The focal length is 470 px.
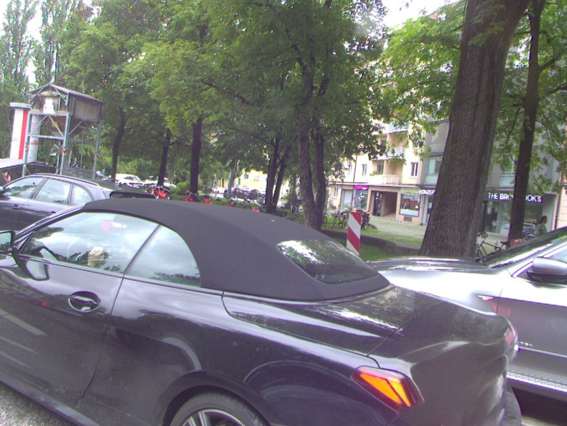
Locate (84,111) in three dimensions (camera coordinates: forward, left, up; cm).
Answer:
(1842, 805, 395)

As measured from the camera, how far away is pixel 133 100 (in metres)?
17.8

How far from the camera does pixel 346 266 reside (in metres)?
2.75

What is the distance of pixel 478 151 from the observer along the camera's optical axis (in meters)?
9.69

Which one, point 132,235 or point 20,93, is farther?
point 20,93

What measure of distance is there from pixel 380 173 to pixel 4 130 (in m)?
49.5

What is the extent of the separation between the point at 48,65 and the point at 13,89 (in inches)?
361

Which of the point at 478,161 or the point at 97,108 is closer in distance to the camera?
the point at 478,161

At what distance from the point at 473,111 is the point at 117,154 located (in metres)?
22.7

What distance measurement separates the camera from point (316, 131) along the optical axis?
39.7 ft

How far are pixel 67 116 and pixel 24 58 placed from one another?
50.5m

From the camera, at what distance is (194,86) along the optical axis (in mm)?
12883

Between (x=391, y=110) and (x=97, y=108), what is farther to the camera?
(x=97, y=108)

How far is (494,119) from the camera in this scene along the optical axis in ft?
32.1

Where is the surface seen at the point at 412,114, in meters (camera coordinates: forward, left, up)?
(23.00, -6.14, 4.58)

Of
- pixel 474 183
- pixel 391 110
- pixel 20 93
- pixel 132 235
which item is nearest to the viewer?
pixel 132 235

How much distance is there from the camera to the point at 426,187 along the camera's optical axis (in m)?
44.0

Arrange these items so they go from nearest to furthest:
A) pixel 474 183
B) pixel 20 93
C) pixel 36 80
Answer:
pixel 474 183 → pixel 20 93 → pixel 36 80

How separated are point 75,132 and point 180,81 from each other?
10.5m

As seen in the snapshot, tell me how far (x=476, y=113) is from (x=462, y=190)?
5.03 feet

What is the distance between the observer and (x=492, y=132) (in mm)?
9822

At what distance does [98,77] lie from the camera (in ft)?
66.8

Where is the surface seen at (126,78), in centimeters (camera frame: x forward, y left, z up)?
(1704, 587, 482)
